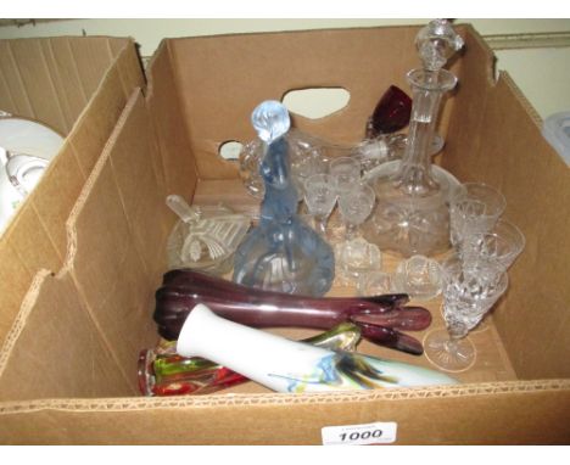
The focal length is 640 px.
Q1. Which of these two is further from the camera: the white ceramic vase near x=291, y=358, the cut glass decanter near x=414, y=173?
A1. the cut glass decanter

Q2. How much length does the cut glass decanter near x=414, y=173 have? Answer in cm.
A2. 27.8 cm

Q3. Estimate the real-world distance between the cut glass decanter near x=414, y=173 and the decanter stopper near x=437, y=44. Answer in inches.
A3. 6.1 in

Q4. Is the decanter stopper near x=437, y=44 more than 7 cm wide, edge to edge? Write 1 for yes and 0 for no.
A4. 0

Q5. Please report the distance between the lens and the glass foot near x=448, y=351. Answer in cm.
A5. 67.8 cm

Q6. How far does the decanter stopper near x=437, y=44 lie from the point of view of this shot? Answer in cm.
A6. 64.3 cm

